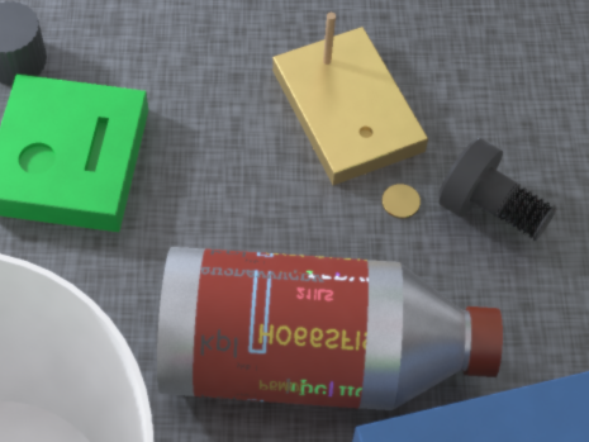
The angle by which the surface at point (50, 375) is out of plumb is 16°.
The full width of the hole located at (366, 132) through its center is 0.3 inches.
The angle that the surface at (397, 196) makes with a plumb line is 90°.
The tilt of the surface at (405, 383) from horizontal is 69°.
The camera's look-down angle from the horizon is 61°.
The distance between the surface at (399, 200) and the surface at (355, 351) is 4.8 inches.
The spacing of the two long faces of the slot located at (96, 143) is 0.2 inches.
